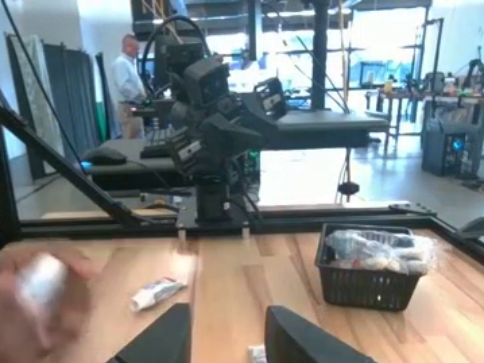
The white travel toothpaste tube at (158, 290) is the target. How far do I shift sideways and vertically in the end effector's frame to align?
Go 6 cm to the left and 18 cm down.

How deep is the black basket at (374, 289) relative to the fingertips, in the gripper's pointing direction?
It's 33 cm.

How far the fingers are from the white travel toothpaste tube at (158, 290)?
Something like 43 cm.

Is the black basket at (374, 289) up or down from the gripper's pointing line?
To aim directly at the black basket at (374, 289), the end effector must shift, in its own frame, down.

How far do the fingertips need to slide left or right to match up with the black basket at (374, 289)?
18 cm to the right, roughly.

